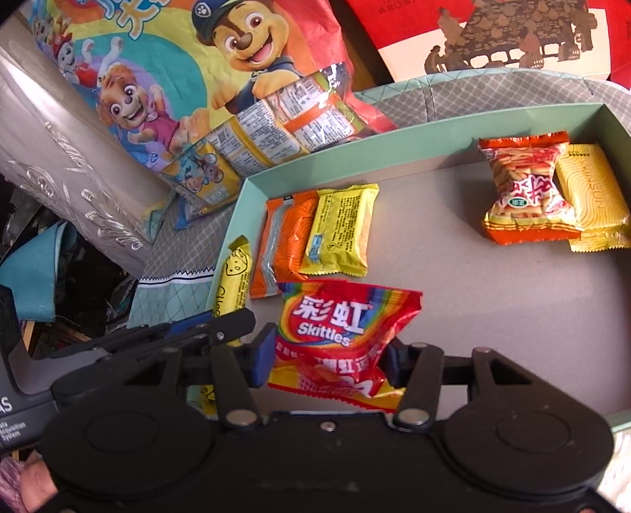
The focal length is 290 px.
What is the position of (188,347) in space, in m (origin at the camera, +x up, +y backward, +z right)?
(-0.039, -0.117, -0.062)

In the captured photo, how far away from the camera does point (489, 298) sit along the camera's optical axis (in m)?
0.186

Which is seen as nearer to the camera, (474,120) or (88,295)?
(474,120)

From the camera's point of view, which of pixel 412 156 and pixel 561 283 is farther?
pixel 412 156

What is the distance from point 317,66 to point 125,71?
0.838ft

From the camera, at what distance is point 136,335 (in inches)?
7.09

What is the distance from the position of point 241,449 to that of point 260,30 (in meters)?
0.349

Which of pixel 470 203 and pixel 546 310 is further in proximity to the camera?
pixel 470 203

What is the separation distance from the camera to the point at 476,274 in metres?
0.199

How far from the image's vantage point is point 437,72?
302mm

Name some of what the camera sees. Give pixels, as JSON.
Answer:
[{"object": "gold packet", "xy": [595, 201]}]

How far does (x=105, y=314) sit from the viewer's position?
2.964 feet

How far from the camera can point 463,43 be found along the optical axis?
0.257m

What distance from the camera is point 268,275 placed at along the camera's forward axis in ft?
0.898

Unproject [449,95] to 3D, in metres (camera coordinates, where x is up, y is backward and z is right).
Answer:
(0.205, -0.300, 0.153)

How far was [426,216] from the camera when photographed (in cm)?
24.2

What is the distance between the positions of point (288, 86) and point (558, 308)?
317 mm

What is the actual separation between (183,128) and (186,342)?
0.309m
